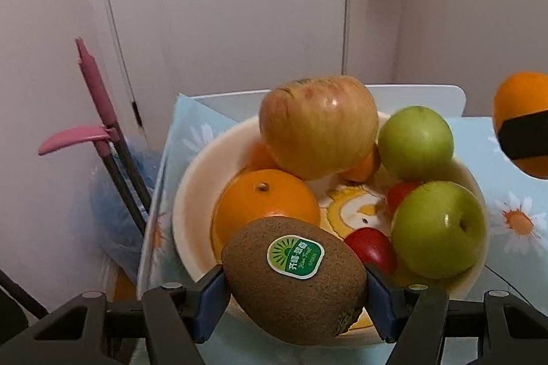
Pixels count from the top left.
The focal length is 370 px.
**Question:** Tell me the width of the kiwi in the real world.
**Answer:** 2.1 inches.

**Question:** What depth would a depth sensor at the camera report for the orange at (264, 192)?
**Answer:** 7.8 inches.

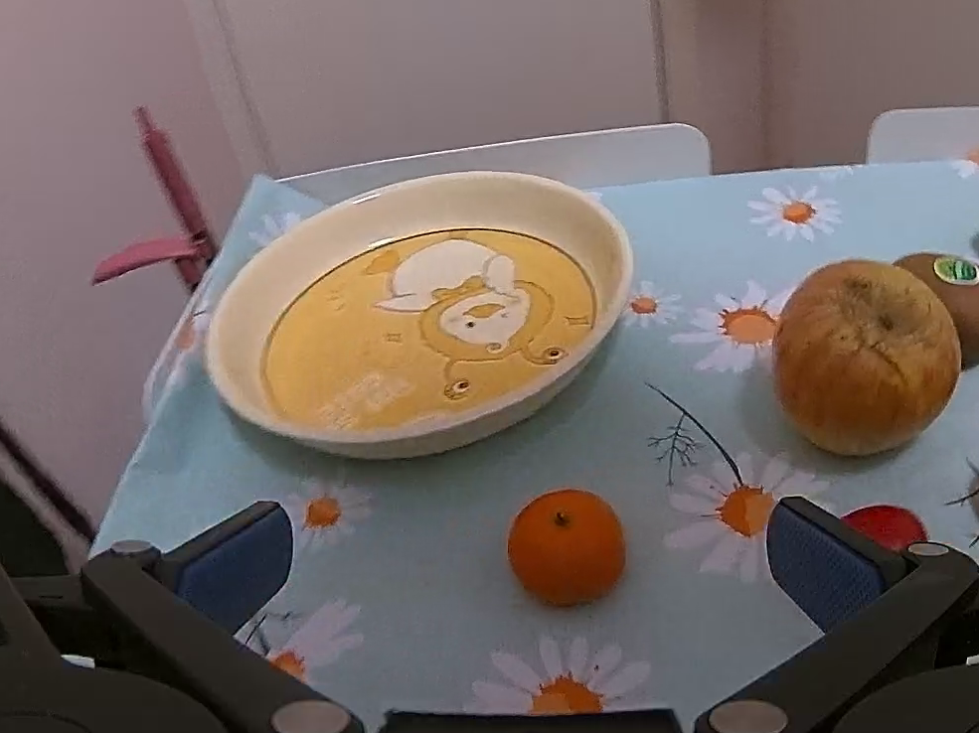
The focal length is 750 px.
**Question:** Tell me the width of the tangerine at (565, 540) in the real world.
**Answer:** 1.5 inches.

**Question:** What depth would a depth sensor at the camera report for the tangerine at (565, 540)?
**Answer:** 8.8 inches.

